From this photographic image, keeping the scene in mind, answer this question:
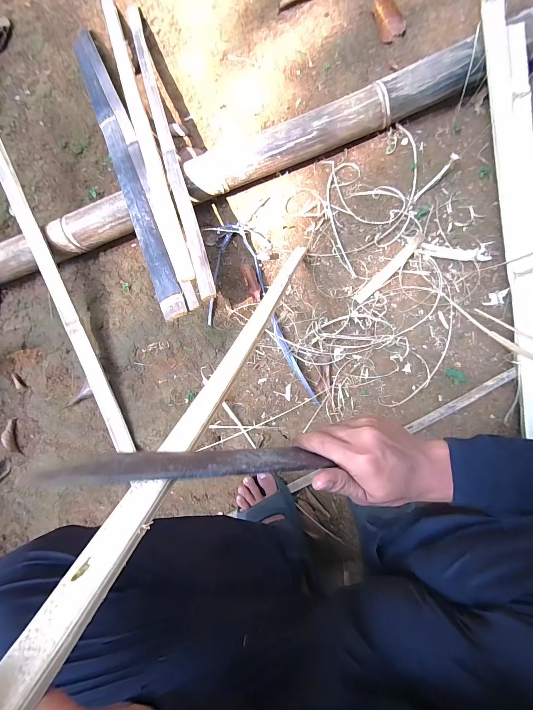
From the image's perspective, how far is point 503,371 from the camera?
0.600m

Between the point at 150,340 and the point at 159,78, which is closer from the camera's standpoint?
the point at 150,340

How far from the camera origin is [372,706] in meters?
0.252

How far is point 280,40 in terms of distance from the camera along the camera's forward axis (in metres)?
0.723

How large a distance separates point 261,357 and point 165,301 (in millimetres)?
234

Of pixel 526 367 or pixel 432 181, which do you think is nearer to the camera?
pixel 526 367

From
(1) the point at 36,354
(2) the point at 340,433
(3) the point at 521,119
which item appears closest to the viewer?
(2) the point at 340,433

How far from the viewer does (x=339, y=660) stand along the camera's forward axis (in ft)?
1.009

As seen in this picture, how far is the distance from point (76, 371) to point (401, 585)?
73.7 cm

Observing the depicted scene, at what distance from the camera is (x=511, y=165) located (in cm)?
55.5

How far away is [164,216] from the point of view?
592 mm

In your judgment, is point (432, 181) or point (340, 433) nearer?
point (340, 433)

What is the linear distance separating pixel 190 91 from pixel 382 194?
0.541 metres

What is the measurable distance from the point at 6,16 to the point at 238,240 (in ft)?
3.176

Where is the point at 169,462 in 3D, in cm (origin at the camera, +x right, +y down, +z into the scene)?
(-7.0, 7.7, 21.7)

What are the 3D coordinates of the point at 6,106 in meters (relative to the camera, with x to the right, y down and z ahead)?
(-0.714, -0.682, 0.825)

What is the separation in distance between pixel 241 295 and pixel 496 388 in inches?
21.58

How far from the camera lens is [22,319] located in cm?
73.4

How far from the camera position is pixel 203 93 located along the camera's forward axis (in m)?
0.735

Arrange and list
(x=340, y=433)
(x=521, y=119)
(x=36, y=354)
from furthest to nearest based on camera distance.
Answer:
(x=36, y=354) > (x=521, y=119) > (x=340, y=433)

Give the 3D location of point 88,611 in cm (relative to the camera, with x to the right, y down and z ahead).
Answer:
(-9.5, 13.7, 16.0)

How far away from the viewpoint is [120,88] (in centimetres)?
71.0

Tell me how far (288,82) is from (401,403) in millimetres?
776
